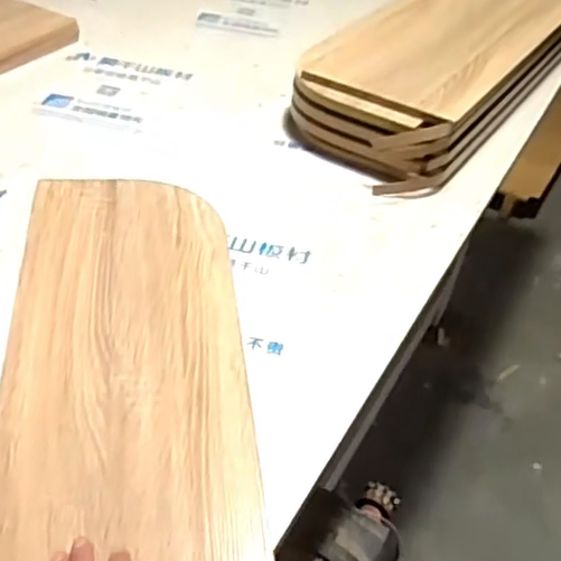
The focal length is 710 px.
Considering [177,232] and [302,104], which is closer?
[177,232]

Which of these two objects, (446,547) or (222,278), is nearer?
(222,278)

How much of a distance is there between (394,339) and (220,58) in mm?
699

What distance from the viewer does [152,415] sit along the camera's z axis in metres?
0.64

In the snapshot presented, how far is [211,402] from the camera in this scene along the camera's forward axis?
65.7cm

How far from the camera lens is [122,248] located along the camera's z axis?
0.82m

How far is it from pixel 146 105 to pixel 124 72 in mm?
110

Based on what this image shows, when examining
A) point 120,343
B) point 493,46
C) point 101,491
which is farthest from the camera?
point 493,46

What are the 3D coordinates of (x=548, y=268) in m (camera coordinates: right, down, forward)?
(0.777, -0.033, 2.106)

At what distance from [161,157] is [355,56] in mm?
313

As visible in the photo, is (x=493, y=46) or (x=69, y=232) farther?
(x=493, y=46)

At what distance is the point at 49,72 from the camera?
1143mm

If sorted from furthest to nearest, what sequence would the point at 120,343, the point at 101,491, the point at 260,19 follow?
1. the point at 260,19
2. the point at 120,343
3. the point at 101,491

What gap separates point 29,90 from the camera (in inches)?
42.85

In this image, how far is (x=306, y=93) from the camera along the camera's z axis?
100.6 centimetres

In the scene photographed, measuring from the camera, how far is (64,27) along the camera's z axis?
1.22 m

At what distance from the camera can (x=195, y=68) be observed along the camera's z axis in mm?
1208

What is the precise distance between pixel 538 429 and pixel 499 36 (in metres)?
0.99

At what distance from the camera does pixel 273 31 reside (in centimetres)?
135.6

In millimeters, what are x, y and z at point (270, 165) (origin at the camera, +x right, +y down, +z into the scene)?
(-15, -159, 1002)

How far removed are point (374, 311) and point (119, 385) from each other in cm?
29.2

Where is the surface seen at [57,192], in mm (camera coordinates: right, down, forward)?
(-277, -109, 885)

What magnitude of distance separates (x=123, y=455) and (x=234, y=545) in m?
0.13
